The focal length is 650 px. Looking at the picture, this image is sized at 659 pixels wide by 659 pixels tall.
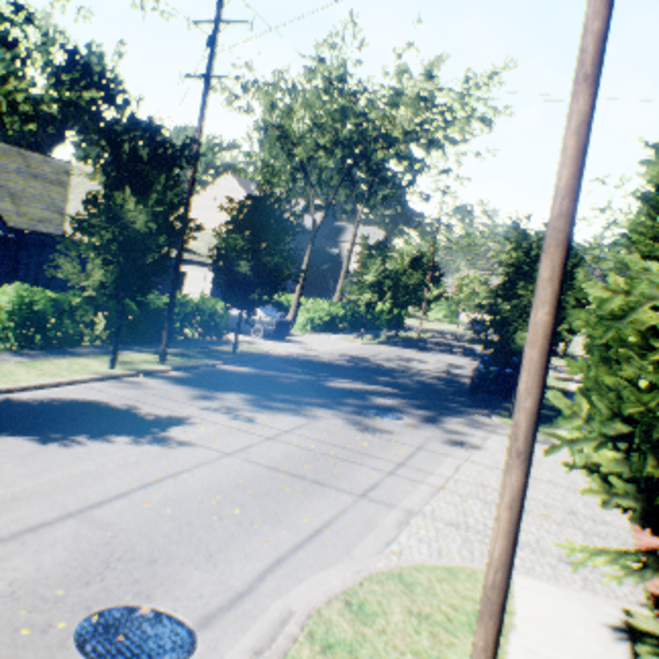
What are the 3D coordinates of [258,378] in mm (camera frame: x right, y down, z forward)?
(-2382, 1533, 21231)

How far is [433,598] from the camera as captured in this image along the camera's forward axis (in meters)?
8.04

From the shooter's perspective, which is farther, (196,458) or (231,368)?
(231,368)

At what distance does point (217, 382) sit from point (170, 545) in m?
11.2

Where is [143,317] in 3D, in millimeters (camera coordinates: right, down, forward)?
(-6725, -488, 23091)

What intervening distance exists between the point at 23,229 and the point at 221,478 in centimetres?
2355

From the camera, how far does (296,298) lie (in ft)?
134

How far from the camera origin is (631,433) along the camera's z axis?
6429 millimetres

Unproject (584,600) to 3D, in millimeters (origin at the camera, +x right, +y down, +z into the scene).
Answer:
(3235, 3447, 8844)

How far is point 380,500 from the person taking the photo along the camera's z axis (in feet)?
37.3

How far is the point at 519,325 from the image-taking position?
69.6ft

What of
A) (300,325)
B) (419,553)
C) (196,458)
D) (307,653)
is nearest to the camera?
(307,653)

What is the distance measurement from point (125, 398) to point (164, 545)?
7.70 meters

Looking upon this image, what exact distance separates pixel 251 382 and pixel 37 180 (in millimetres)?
21147

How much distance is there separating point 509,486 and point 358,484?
6649mm

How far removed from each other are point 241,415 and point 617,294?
10.6m

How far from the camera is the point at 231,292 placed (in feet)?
78.3

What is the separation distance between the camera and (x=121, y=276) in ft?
55.3

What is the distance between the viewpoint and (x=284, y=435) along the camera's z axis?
14.6 m

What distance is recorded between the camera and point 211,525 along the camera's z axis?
29.8ft

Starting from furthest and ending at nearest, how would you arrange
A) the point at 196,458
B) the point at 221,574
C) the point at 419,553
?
the point at 196,458
the point at 419,553
the point at 221,574

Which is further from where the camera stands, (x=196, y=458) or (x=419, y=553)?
(x=196, y=458)

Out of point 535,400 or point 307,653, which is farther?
point 307,653
